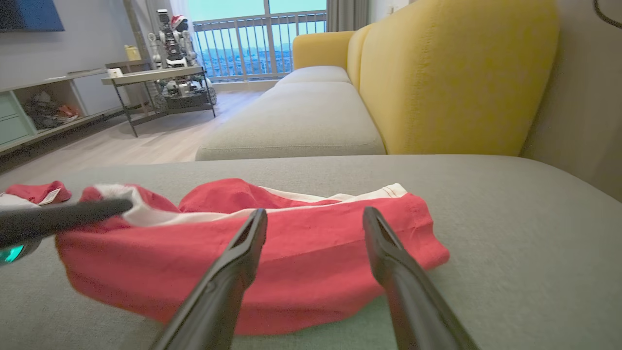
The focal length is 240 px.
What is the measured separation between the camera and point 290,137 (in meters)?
0.68

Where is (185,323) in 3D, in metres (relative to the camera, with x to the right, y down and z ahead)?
(-0.031, 0.032, 0.059)

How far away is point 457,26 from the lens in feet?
1.52

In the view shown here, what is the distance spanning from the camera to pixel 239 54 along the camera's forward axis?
3.69m

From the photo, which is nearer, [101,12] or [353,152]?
[353,152]

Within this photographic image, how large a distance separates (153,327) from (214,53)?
14.565 ft

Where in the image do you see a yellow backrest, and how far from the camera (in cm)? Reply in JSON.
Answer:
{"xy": [452, 72], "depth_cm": 50.2}

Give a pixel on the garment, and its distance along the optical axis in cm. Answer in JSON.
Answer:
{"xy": [291, 262], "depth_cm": 18.5}

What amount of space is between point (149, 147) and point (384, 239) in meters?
2.11

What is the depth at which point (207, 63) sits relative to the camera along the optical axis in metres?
3.80

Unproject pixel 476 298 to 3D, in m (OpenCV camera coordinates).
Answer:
(0.142, 0.089, 0.203)

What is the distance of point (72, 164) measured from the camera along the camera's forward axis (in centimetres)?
159.1

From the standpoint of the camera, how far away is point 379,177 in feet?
1.25

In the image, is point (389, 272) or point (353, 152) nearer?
point (389, 272)

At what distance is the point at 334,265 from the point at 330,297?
0.02 metres

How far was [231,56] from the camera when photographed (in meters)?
3.72

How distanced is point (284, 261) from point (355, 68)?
173.9cm

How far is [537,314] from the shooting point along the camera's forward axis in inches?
7.44

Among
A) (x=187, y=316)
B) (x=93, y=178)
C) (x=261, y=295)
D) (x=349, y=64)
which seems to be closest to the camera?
(x=187, y=316)
